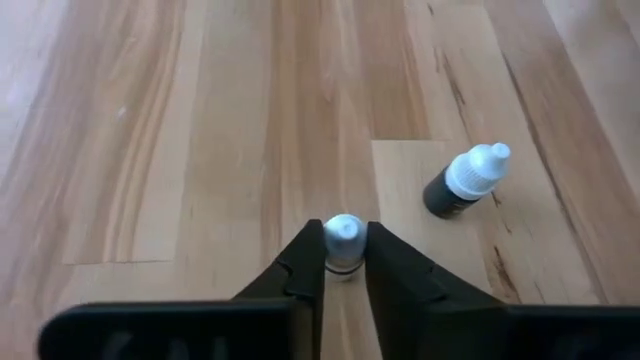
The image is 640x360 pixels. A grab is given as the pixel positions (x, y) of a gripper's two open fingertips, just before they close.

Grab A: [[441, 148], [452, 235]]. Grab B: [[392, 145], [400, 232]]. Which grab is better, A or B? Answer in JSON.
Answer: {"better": "A", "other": "misses"}

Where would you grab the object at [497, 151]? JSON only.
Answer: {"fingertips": [[422, 155], [488, 226]]}

